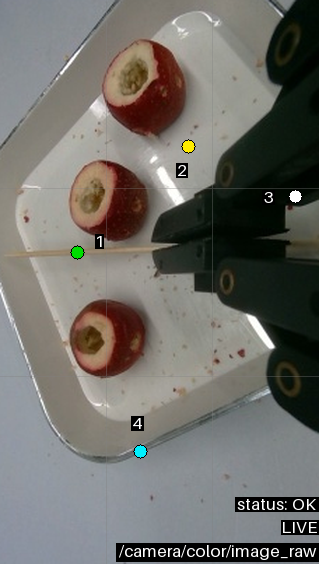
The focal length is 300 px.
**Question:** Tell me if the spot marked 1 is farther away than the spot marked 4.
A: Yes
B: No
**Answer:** A

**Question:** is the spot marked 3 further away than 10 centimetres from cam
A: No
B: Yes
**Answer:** A

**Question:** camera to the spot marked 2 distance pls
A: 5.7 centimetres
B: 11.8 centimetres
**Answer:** B

